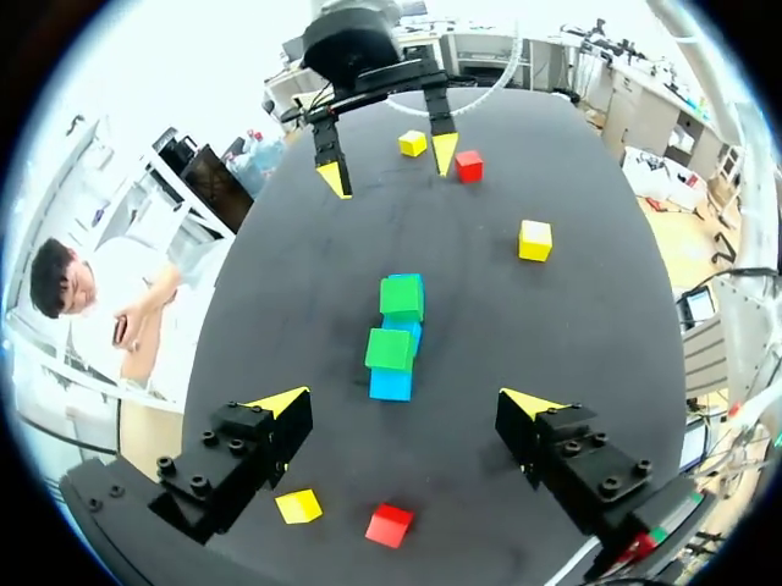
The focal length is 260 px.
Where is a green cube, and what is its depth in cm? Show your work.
Pixel: (392, 347)
Edge pixels: (388, 368), (392, 330)
Size in pixels = √((392 − 388)² + (368 − 330)²) = 38 px
Real size ≈ 2.9 cm
Depth = focal length × real size / size in pixels = 260 × 2.9 / 38 = 19.8 cm
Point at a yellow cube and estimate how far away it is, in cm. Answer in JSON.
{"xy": [535, 243], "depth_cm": 23.0}
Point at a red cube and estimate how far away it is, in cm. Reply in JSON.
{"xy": [468, 161], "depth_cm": 29.7}
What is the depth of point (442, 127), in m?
0.175
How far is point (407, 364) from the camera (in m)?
0.188
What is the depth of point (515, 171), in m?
0.316
